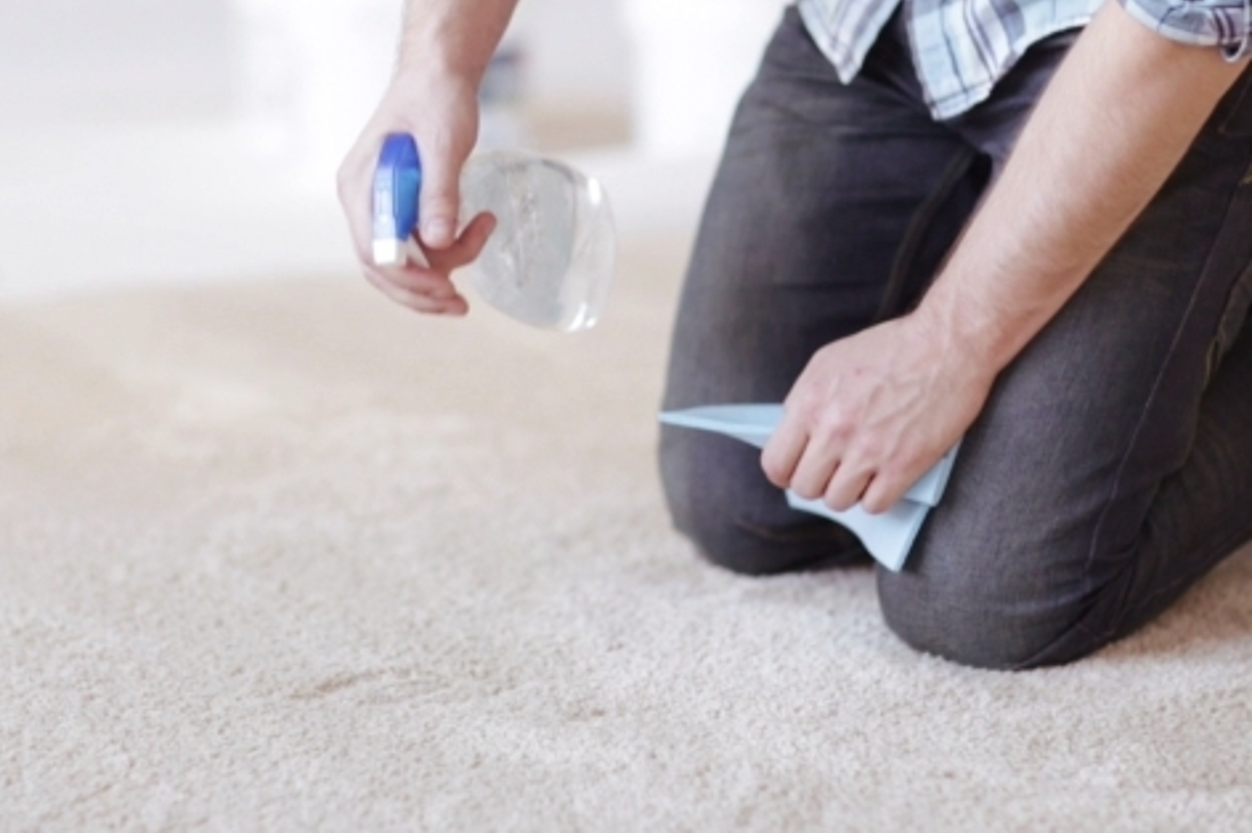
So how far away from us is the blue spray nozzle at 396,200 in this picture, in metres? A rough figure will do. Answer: 1.86
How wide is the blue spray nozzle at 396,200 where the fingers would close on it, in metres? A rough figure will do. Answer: 0.03
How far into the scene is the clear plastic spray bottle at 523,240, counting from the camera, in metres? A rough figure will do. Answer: 2.06
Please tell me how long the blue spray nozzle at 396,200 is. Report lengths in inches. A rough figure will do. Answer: 4
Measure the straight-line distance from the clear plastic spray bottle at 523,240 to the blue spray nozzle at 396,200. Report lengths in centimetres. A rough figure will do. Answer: 23
